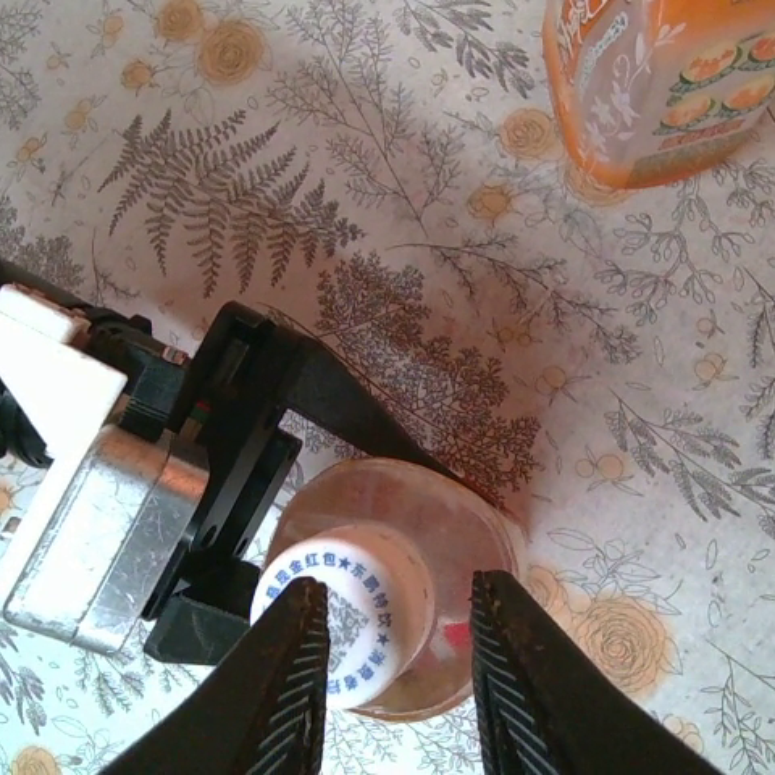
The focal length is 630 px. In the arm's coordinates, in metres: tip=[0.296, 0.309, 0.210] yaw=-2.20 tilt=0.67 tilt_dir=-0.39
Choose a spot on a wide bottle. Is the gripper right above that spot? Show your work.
Wide bottle: pixel (675, 81)
Spot straight below the gripper: (411, 594)
Gap right in the picture ≈ 0.074 m
Gap up in the picture ≈ 0.147 m
Picture right, in the arm's axes = (cos(yaw), sin(yaw)) = (cos(-2.20), sin(-2.20)) = (-0.589, -0.808)
Picture up, in the arm's axes = (-sin(yaw), cos(yaw)) = (0.808, -0.589)
Move = gap right × picture right + gap up × picture up = 0.074 × (-0.589, -0.808) + 0.147 × (0.808, -0.589) = (0.075, -0.146) m
New position = tip + move = (0.296, 0.309) + (0.075, -0.146) = (0.371, 0.163) m
Length of the move = √(0.075² + (-0.146)²) = 0.164 m
Lined up (within 0.02 m)? 0.164 ≥ 0.02, so no
